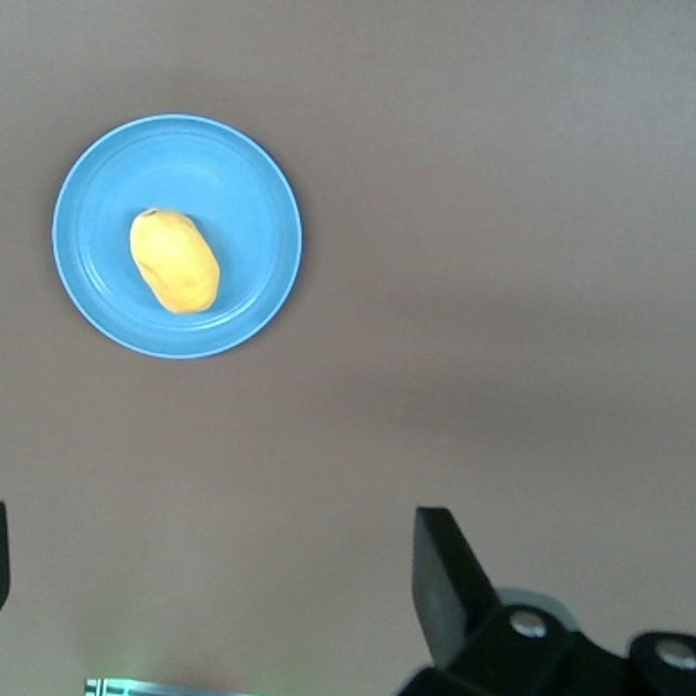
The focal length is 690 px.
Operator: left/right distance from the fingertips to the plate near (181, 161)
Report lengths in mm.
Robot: left 51 mm
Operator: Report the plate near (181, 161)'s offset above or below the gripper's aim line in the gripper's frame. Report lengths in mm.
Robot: up 101 mm
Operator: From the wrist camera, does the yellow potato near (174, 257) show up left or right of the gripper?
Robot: left
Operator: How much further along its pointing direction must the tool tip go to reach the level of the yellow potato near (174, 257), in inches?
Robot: 14.3 in
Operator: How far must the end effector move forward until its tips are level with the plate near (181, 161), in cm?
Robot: 40.6 cm
